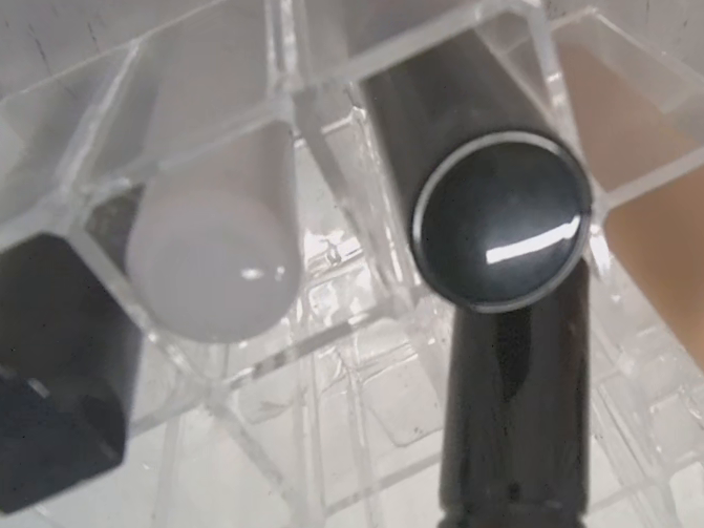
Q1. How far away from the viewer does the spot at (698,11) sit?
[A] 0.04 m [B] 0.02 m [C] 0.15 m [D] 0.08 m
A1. [C]

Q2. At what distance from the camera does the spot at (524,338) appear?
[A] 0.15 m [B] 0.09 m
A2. [B]

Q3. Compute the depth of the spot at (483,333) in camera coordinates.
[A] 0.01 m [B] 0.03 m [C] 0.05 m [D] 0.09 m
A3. [D]

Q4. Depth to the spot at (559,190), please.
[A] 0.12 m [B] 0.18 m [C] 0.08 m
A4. [C]

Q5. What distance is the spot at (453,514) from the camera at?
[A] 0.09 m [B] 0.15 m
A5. [A]

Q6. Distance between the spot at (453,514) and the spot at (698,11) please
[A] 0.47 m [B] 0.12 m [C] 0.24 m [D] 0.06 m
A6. [B]

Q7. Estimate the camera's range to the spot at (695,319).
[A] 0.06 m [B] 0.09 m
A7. [B]

